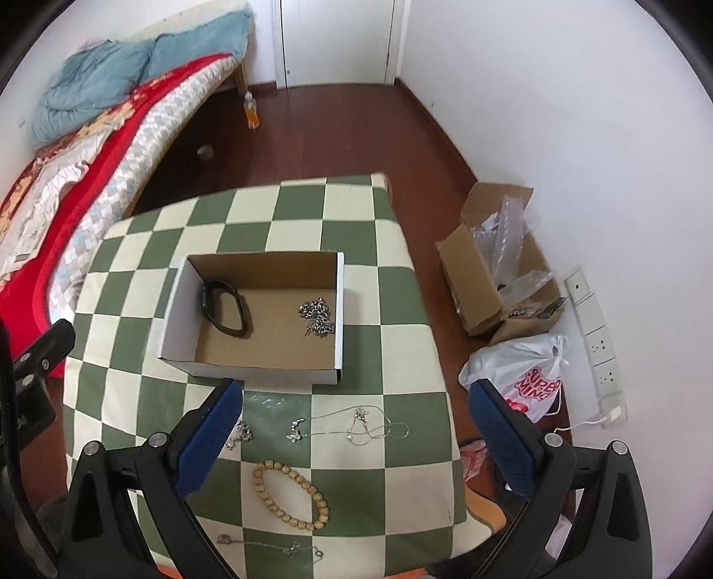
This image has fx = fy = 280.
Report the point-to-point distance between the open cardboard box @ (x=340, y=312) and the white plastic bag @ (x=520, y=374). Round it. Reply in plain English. Estimated: 55 centimetres.
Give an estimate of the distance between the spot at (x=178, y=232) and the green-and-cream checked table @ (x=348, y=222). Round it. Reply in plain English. It comes to 27 centimetres.
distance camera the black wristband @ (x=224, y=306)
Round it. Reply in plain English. 31 centimetres from the camera.
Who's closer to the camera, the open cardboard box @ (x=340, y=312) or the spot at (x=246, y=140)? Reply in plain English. The open cardboard box @ (x=340, y=312), by the look of it.
